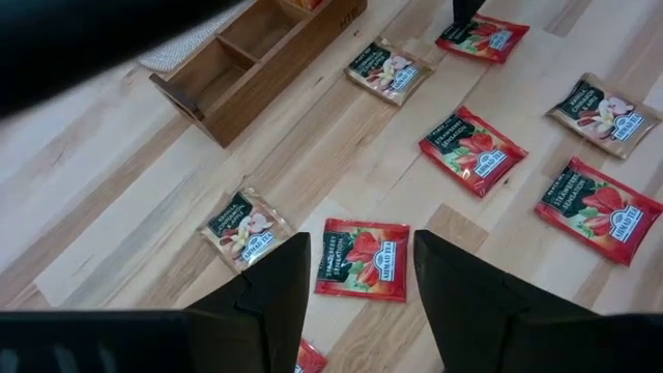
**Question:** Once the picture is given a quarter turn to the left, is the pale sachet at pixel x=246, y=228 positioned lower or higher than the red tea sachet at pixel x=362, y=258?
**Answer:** lower

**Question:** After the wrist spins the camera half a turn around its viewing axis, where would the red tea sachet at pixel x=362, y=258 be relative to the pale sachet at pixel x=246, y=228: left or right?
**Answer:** left

